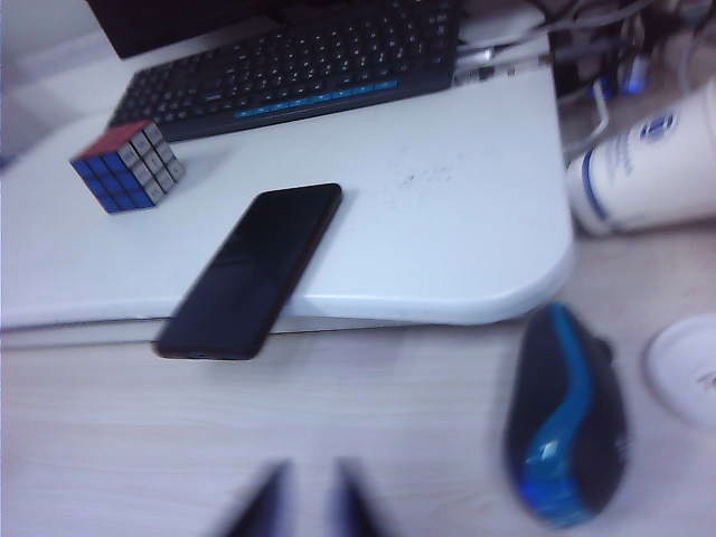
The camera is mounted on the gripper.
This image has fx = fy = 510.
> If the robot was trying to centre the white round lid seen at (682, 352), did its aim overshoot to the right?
No
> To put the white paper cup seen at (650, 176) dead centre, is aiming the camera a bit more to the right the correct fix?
Yes
